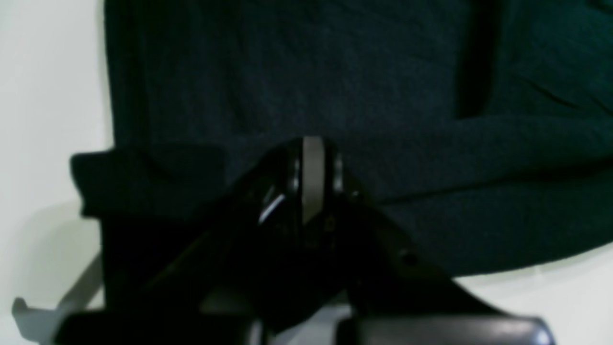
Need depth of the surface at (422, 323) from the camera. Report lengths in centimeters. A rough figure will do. about 4 centimetres
